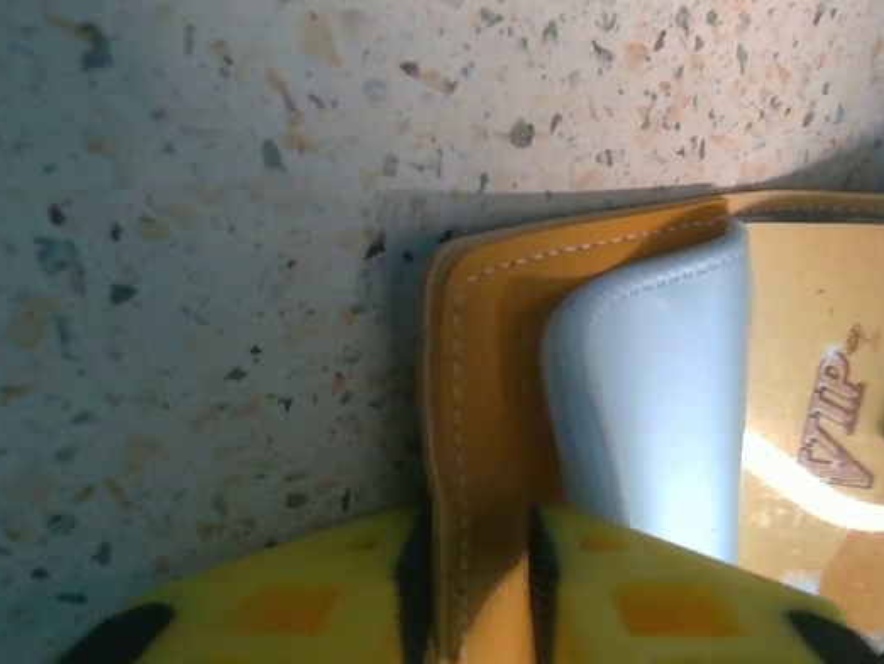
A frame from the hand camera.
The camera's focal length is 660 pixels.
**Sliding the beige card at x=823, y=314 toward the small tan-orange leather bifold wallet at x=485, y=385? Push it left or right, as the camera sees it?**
left

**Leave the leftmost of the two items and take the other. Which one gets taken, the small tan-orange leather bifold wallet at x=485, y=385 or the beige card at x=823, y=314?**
the beige card

